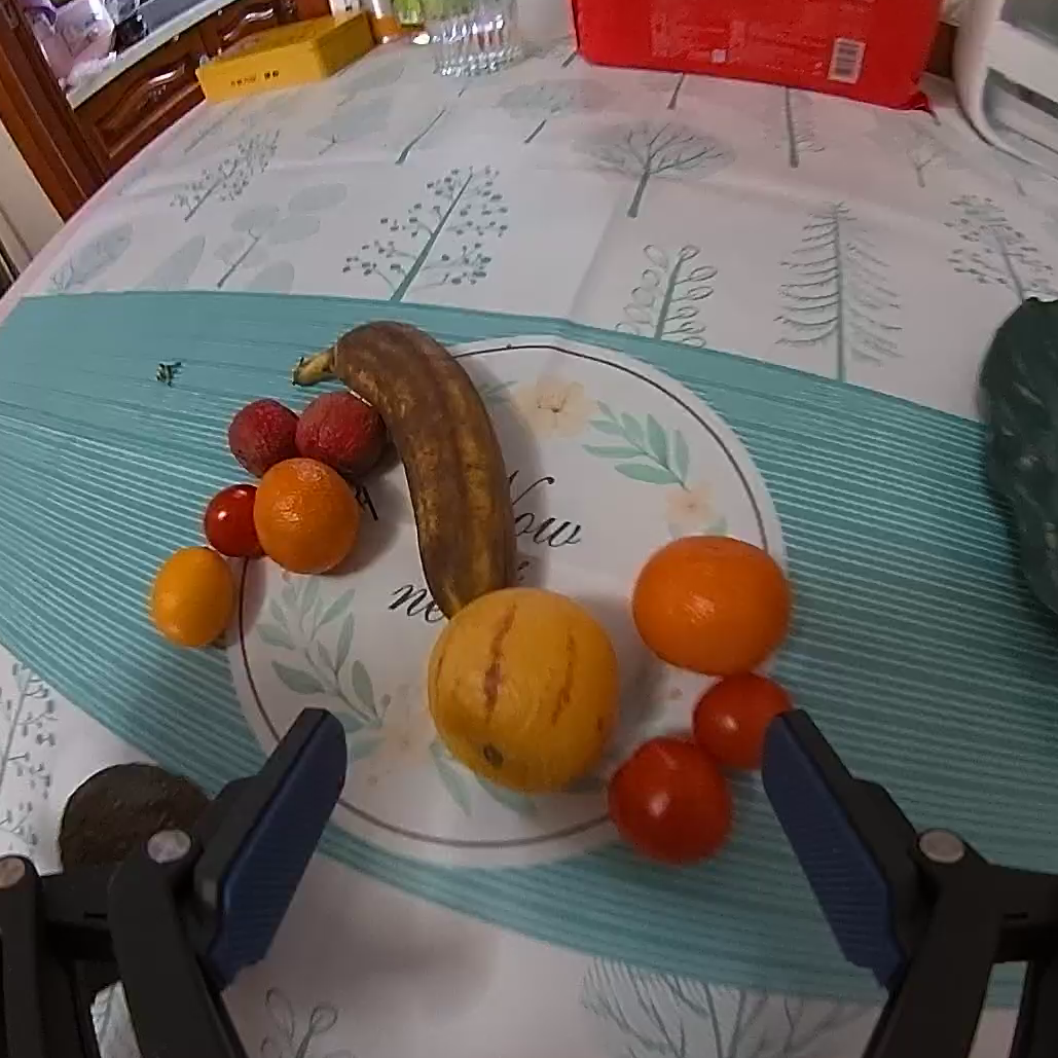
Query: If the image were displayed upside down on a monitor, which of the yellow melon at (523, 688) or the tiny dark scrap at (169, 371) would a viewer see further down the screen?
A. the yellow melon B. the tiny dark scrap
Result: B. the tiny dark scrap
Query: With pixel x growing to the right, is the x of the orange at (712, 603) minus the x of the brown banana at (449, 457) positive or negative?
A. negative B. positive
Result: B. positive
Query: If the robot kept only the left half of the image, would the mandarin at (305, 515) still be visible?
A. yes B. no
Result: A. yes
Query: Nudge the small tomato at (233, 520) a little leftward in the picture: are the yellow melon at (523, 688) and the small tomato at (233, 520) then further apart or closer together?
A. closer together B. further apart
Result: B. further apart
Query: Which side edge of the frame is the mandarin at (305, 515) farthest from: right or left?
A. right B. left
Result: A. right
Query: If a background remover erased everything farther away than the nearer of the yellow melon at (523, 688) and the small tomato at (233, 520), would the yellow melon at (523, 688) survive?
A. yes B. no
Result: A. yes
